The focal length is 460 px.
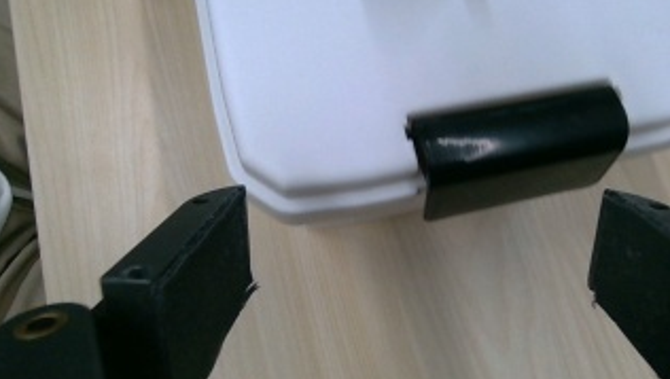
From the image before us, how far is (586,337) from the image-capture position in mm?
263

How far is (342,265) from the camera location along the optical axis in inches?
10.58

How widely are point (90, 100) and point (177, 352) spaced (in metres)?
0.26

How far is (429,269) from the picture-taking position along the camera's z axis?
269mm

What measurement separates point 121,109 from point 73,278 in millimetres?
100

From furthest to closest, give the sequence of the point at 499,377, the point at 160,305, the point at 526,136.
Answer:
the point at 499,377
the point at 526,136
the point at 160,305

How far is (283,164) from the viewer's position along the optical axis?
0.433 ft

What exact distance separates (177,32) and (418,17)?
0.665 feet

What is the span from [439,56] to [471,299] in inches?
6.79

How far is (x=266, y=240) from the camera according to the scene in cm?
27.1

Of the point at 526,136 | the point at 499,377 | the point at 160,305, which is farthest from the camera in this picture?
the point at 499,377

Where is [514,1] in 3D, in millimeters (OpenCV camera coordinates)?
(58, -62, 144)

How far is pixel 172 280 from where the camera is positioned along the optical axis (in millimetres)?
70

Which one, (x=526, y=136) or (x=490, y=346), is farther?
(x=490, y=346)

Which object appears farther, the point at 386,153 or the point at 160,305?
the point at 386,153

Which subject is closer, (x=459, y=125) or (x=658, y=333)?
(x=658, y=333)

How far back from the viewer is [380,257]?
27.0cm

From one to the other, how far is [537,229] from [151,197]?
0.23 meters

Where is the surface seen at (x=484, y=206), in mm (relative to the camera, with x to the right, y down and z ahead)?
(49, 6, 148)

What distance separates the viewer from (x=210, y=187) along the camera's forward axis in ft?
0.91

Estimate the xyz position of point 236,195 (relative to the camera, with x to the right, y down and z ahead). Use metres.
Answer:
(-0.019, 0.001, 0.093)

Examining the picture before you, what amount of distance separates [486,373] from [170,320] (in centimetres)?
23.5

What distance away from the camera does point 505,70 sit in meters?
0.14
